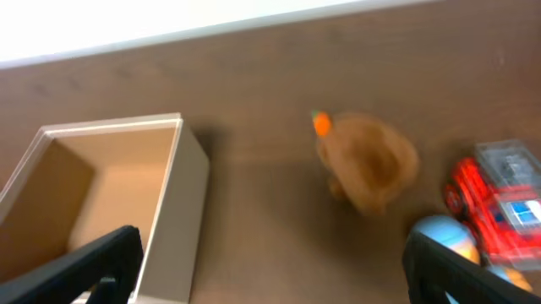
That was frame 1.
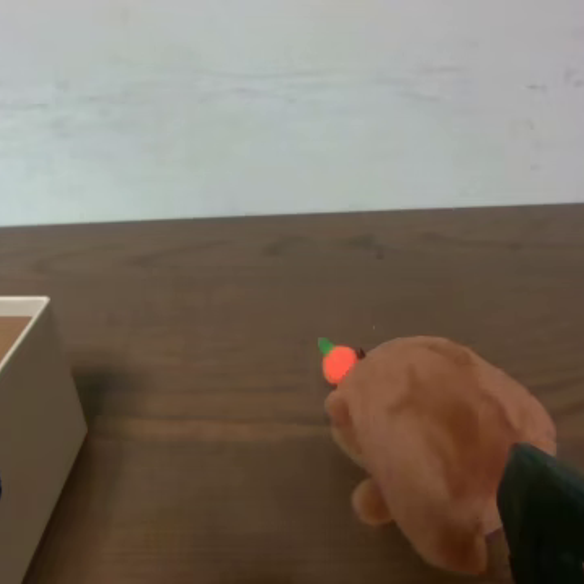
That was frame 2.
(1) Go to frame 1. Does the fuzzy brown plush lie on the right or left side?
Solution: right
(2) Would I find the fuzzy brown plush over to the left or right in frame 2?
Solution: right
